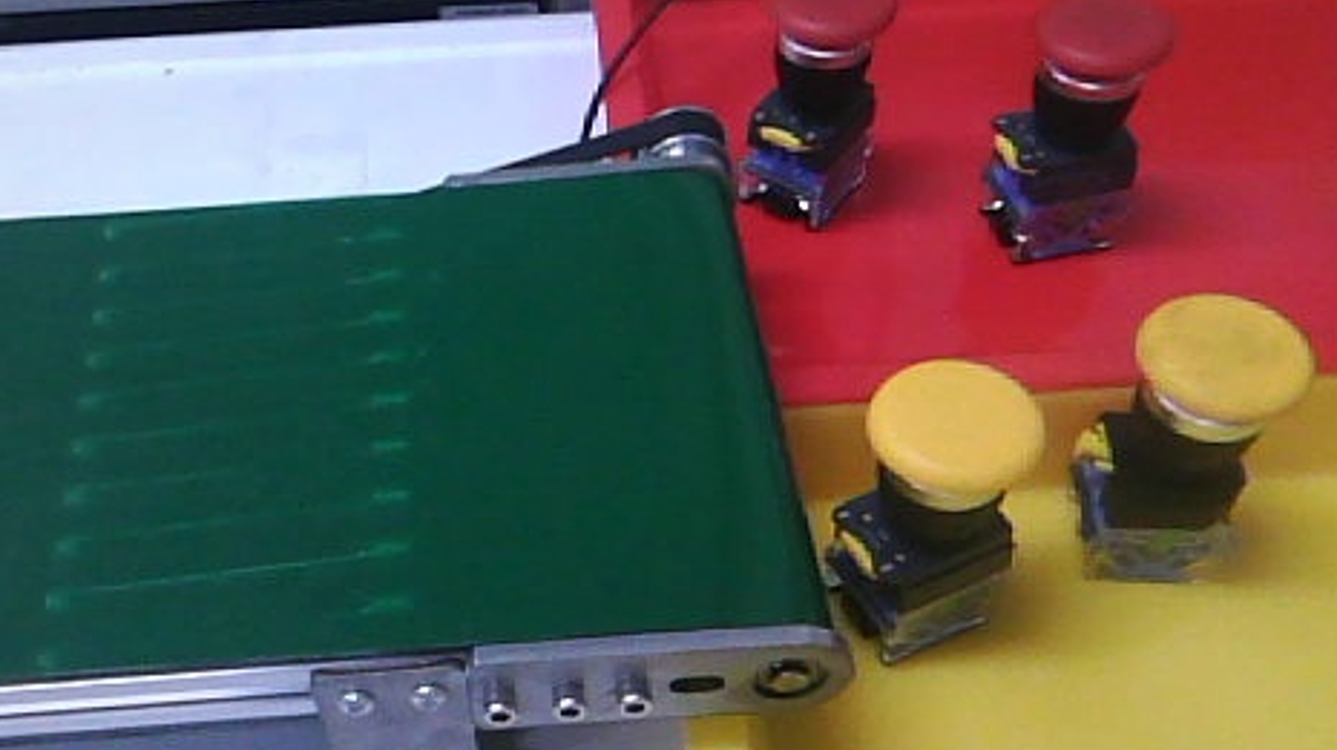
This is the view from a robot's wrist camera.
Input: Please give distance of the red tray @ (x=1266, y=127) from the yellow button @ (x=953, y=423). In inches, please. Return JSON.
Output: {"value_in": 10}
